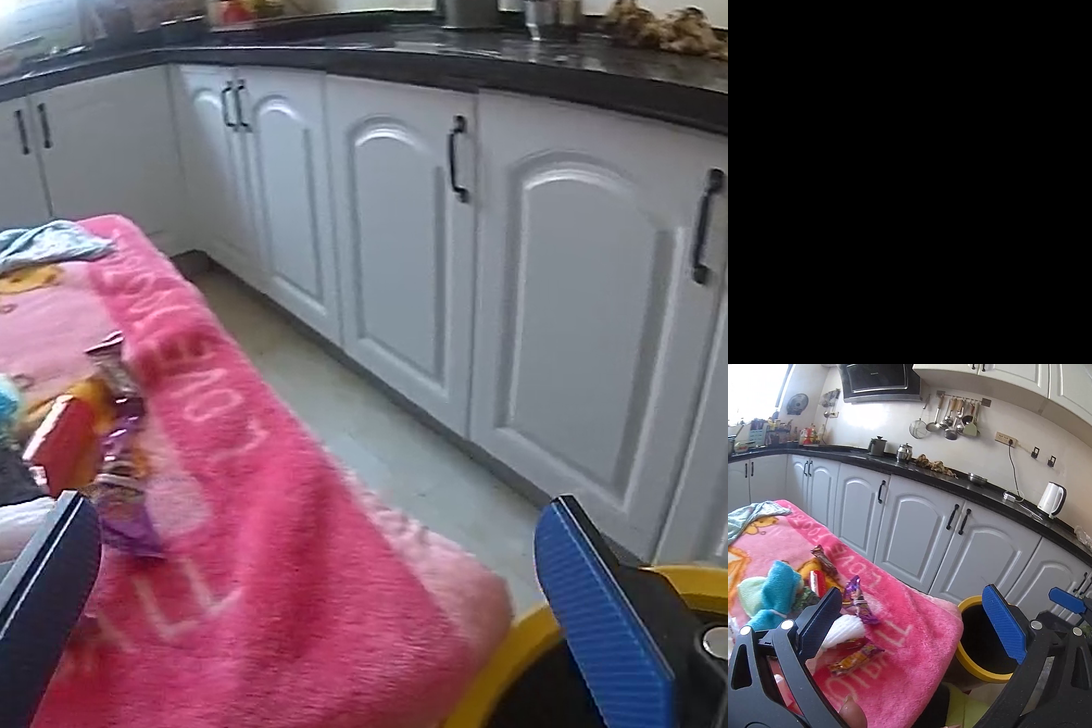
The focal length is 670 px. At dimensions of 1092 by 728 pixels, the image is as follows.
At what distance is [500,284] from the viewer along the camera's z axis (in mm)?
956

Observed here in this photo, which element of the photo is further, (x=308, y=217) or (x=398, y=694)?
(x=308, y=217)

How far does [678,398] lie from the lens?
2.447 ft

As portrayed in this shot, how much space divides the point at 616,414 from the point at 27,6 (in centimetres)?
218.3

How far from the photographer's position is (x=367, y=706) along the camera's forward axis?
0.265 meters

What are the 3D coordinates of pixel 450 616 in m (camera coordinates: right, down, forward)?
(0.043, 0.123, 0.308)

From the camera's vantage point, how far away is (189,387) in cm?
48.7

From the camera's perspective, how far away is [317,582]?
323 millimetres

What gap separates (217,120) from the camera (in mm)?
1596

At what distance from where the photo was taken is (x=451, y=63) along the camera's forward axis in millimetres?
846

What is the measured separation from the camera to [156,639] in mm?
294

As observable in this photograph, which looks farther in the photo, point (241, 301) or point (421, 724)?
point (241, 301)

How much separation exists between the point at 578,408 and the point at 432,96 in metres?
0.497

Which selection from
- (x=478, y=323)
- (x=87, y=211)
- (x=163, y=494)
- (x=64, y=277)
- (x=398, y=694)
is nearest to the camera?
(x=398, y=694)

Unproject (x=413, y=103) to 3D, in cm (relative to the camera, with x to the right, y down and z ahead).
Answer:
(7.9, -39.6, 96.0)

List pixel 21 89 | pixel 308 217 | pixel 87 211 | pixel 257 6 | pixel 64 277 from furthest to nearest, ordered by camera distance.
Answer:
pixel 257 6 → pixel 87 211 → pixel 21 89 → pixel 308 217 → pixel 64 277

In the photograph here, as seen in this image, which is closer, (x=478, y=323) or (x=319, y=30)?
(x=478, y=323)

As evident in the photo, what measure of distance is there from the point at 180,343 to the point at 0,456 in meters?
0.199

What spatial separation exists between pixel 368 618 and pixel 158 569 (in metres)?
0.117

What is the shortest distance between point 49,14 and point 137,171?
0.759 m

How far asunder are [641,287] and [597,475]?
0.305 metres

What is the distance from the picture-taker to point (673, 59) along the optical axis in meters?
0.827

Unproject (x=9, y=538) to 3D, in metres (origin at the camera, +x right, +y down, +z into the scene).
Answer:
(-0.172, 0.088, 0.285)
